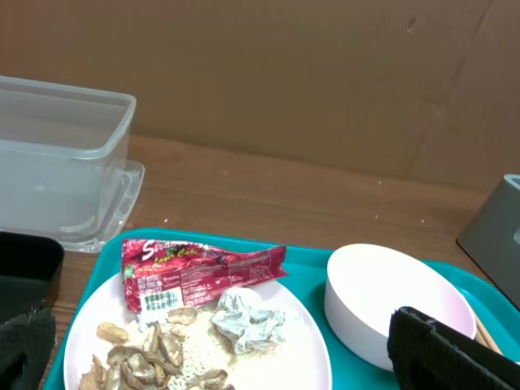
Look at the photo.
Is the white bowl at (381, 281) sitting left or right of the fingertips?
Right.

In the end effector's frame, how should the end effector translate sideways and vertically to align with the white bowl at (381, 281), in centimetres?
Right by 15.8 centimetres, down by 15.8 centimetres.

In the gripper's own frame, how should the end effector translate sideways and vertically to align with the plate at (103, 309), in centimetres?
Left by 9.2 centimetres, down by 12.7 centimetres.

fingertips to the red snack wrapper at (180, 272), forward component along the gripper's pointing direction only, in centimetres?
15.7 centimetres.

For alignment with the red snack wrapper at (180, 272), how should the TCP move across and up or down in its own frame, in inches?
Left by 1.3 inches, down by 4.3 inches.

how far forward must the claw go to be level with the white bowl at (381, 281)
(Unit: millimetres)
206 millimetres.

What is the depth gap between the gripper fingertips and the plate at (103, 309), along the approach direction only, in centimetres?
13.5 centimetres.

